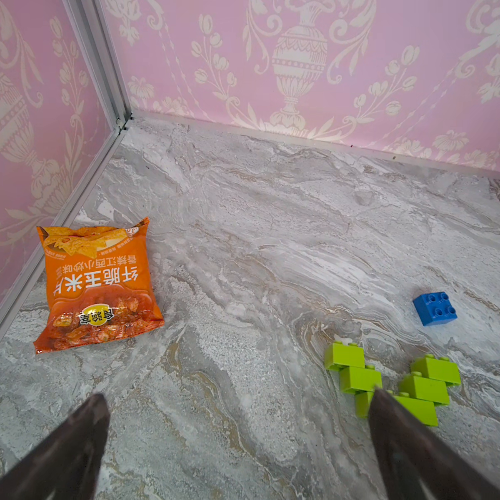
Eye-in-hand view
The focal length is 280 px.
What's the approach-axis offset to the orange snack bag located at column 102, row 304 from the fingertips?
about 18 cm
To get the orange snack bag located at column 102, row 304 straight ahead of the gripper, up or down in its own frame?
down
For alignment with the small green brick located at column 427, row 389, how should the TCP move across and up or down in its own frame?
right 18 cm, down 15 cm
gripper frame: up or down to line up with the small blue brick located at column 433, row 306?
down
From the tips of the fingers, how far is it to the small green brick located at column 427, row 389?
about 27 cm
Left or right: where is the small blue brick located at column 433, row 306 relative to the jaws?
right
